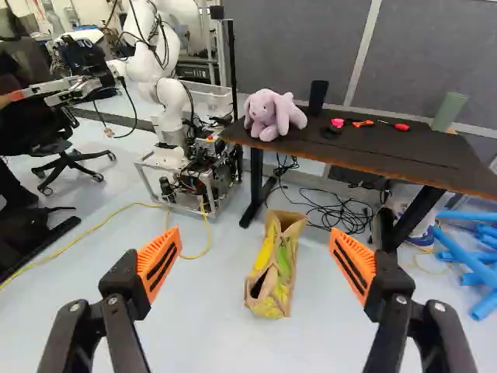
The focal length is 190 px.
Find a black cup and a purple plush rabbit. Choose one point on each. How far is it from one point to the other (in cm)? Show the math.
Black cup: at (318, 96), depth ≈ 98.5 cm
Purple plush rabbit: at (272, 114), depth ≈ 75.2 cm
Gap across the image ≈ 33.1 cm
Depth gap = 98.5 - 75.2 = 23.3 cm
Total distance = √(gap across the image² + depth gap²) = √(33.1² + 23.3²) = 40.5 cm
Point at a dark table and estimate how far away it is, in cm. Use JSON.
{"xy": [388, 151], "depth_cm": 73.9}
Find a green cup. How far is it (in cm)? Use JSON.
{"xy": [450, 111], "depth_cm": 84.9}
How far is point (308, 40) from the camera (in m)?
1.01
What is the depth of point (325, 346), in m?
0.76
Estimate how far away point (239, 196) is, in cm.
146.7
